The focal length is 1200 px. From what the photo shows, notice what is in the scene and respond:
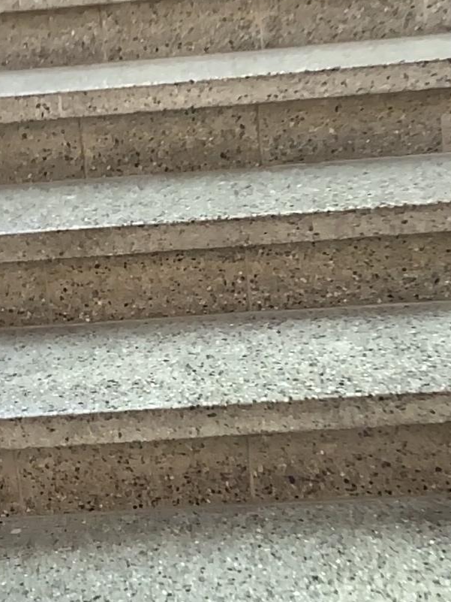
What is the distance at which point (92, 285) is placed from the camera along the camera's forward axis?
71.2 inches

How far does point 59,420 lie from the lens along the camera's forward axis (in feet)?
5.11

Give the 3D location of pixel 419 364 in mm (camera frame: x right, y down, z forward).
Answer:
(247, 80, 1532)

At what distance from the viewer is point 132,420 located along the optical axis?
1.55 metres

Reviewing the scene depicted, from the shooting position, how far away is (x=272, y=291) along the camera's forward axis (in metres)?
1.78

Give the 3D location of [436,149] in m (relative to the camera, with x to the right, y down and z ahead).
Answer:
(0.35, -0.25, 1.97)

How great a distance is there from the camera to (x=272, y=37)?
2242mm

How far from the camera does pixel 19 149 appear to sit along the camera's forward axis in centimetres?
206

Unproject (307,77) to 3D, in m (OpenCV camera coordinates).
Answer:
(0.14, -0.38, 2.00)

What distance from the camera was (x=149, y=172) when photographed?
2.03m

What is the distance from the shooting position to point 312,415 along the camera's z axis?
4.97 feet

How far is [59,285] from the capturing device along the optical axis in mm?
1814
